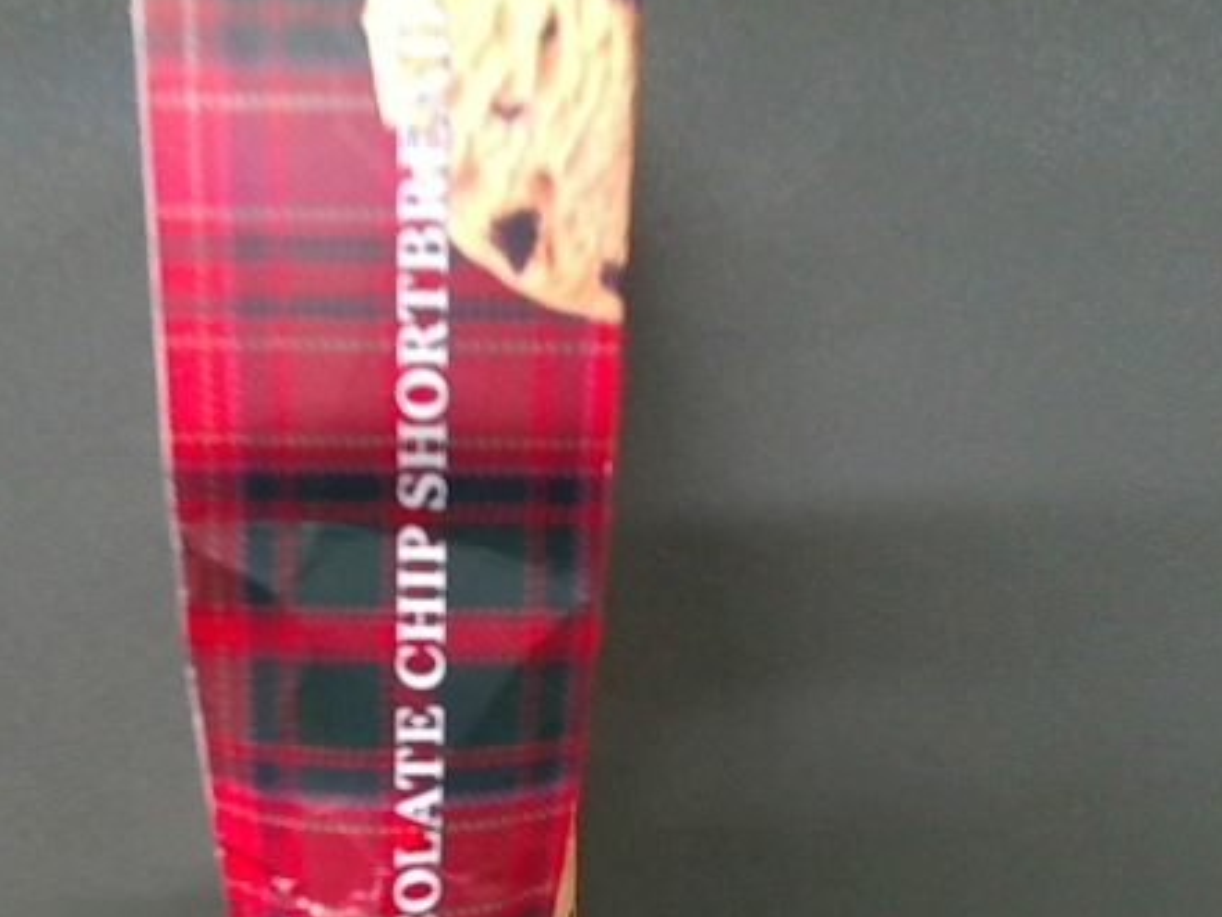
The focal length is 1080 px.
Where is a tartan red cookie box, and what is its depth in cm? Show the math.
Pixel: (400, 621)
Edge pixels: (178, 590), (602, 590)
Size in the image = 602 − 178 = 424 px
True size ≈ 3.4 cm
Distance = focal length × true size ÷ size in the image = 1080 × 3.4 ÷ 424 = 8.7 cm
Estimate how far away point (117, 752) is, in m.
0.17
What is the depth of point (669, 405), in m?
0.16
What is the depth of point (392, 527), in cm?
8.2
